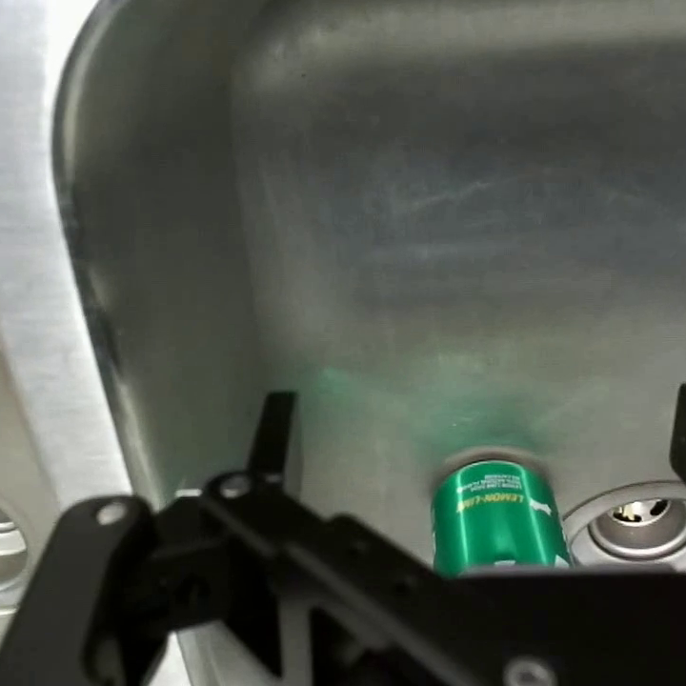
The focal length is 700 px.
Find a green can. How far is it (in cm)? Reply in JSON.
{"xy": [495, 515], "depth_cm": 29.1}
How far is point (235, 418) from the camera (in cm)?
23.4
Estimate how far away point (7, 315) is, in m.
0.148
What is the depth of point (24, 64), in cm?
12.0
